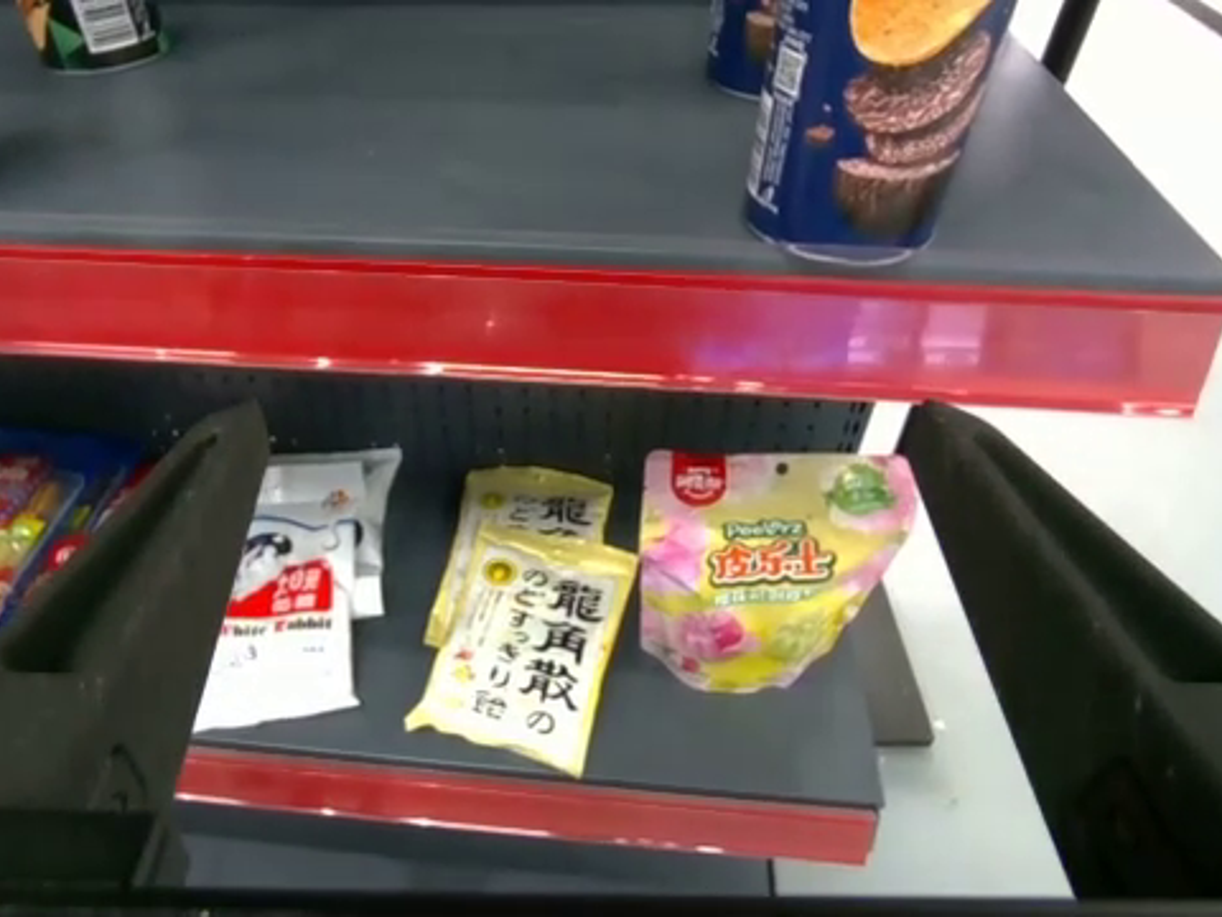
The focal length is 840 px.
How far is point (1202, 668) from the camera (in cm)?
8.2
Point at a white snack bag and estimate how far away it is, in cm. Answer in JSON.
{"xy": [281, 661], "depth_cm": 63.8}
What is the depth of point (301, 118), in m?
0.387
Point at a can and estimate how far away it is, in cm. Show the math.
Position in the image: (882, 67)
Edge pixels: (761, 96), (963, 140)
Size in pixels = √((963 − 761)² + (140 − 96)²) = 207 px
Real size ≈ 6.1 cm
Depth = focal length × real size / size in pixels = 840 × 6.1 / 207 = 24.8 cm
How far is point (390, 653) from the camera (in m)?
0.666
